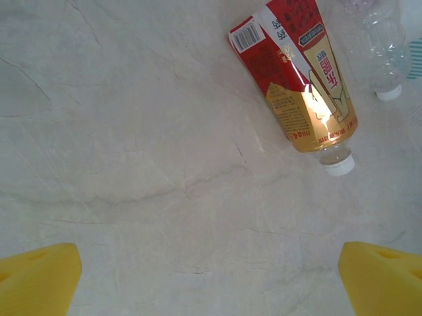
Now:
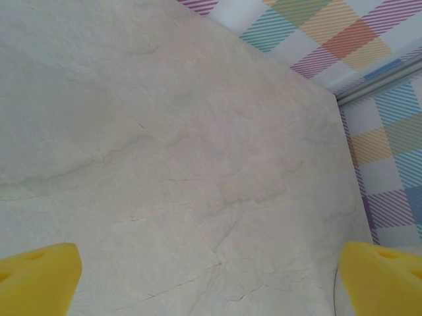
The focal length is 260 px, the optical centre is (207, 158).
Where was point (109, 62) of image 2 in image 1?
[228, 60]
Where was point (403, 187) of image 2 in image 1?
out of view
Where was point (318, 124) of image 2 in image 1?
out of view
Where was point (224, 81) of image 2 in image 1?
hidden
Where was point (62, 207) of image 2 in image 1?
[124, 242]
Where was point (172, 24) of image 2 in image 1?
hidden
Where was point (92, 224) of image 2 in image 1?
[151, 269]
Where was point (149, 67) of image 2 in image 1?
hidden
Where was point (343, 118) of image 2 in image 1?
out of view
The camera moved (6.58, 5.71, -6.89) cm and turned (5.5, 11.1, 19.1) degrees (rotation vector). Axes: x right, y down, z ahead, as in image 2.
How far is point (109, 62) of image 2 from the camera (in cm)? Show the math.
Same point in image 1: (228, 60)
Lens distortion: small
Without the rotation = (228, 60) rotated by (-5.5, -11.1, -19.1) degrees = (150, 93)
Parallax in x = 150 − 109 = 41 px
Pixels from centre = 150 − 207 = -57 px
Depth = (focal length × move right − pixels from centre × move ahead) ÷ parallax = (260 × 6.58 − (-57) × (-6.89)) ÷ 41 = (1710.8 − 392.73) ÷ 41 = 1318.07 ÷ 41 = 32.1 cm
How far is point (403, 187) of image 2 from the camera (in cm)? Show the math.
Same point in image 1: out of view, so can't triangulate
Depth ≈ 64.1 cm
